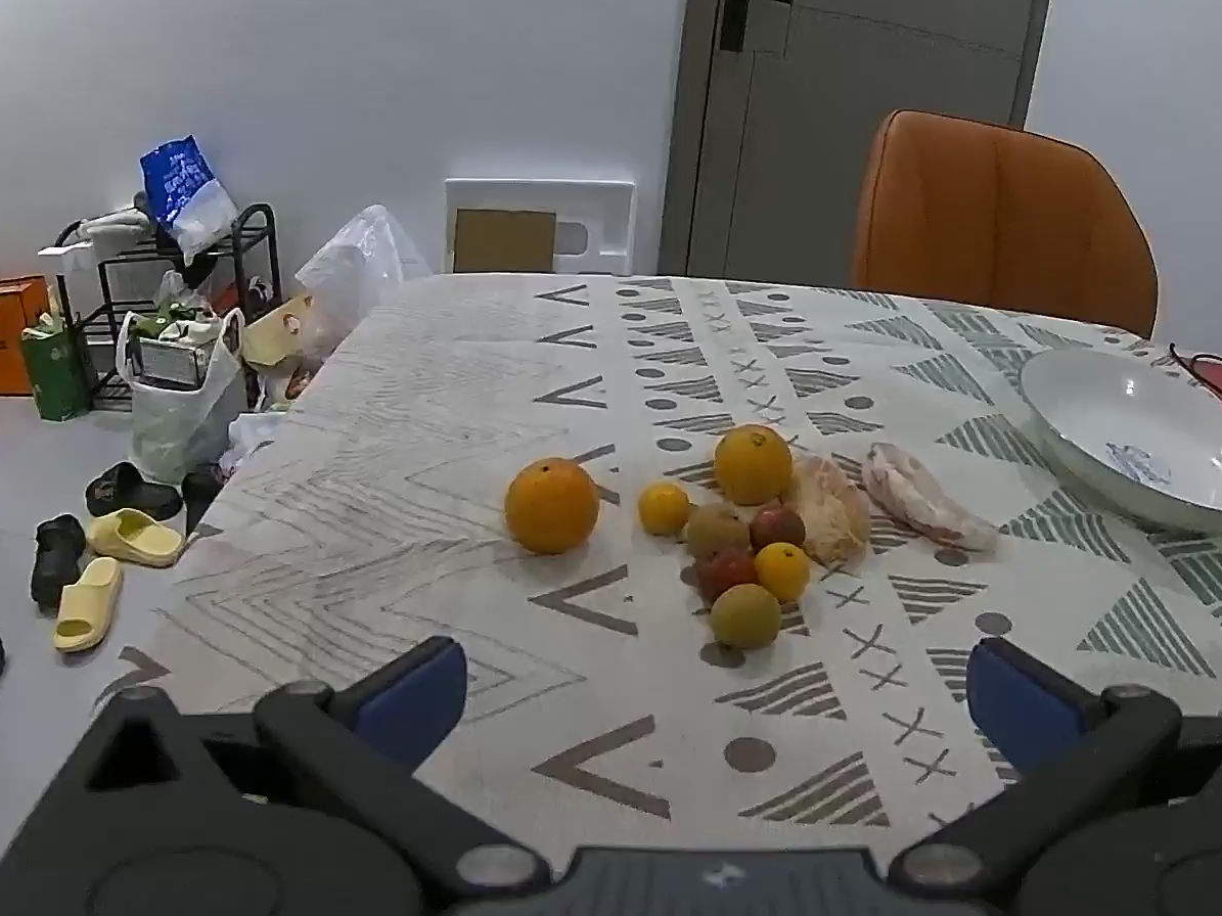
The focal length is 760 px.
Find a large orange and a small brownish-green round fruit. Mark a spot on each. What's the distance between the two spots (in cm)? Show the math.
Large orange: at (550, 506), depth ≈ 31.8 cm
Small brownish-green round fruit: at (749, 612), depth ≈ 29.2 cm
Offset across the image ≈ 9.2 cm
Depth offset = 31.8 − 29.2 = 2.6 cm
Straight-line distance = √(offset across the image² + depth offset²) = √(9.2² + 2.6²) = 9.6 cm
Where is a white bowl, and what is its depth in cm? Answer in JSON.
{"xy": [1151, 442], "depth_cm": 49.0}
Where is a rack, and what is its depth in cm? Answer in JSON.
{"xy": [101, 326], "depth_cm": 159.3}
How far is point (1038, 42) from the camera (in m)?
1.610
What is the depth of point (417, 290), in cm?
57.1
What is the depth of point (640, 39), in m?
1.545
